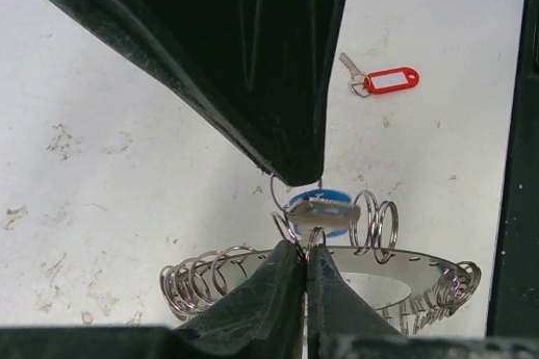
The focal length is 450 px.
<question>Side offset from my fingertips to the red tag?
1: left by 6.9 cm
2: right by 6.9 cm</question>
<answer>2</answer>
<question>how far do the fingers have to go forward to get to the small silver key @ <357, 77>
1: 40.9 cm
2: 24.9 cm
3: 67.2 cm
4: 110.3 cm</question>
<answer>2</answer>
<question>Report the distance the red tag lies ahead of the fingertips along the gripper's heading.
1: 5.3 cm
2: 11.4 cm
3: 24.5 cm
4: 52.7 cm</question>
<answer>3</answer>
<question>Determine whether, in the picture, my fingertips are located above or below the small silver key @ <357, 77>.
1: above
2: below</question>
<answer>2</answer>
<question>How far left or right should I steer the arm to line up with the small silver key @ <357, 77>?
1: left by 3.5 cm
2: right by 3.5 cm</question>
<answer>2</answer>
